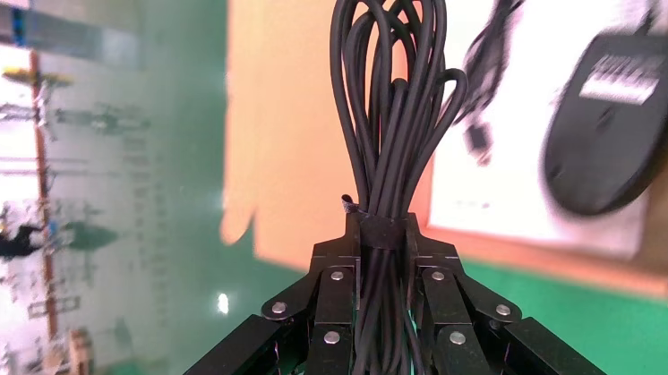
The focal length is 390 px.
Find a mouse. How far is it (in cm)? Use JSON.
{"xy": [608, 147], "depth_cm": 20.9}
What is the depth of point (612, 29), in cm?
21.4
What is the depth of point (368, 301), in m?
0.151
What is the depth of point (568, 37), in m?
0.229
